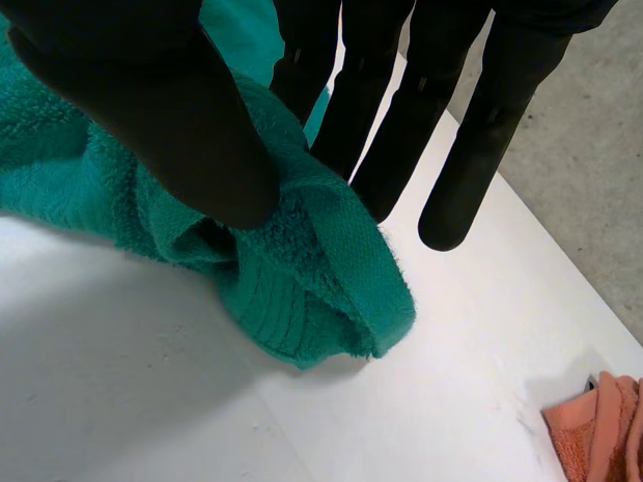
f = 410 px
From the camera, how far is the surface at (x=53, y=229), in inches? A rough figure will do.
6 in
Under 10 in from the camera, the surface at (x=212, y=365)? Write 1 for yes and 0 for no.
1
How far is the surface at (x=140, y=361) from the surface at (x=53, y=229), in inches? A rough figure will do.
2 in
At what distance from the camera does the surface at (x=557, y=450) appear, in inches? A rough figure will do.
10 in
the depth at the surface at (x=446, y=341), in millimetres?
262 mm
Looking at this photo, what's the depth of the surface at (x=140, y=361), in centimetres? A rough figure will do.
14 cm
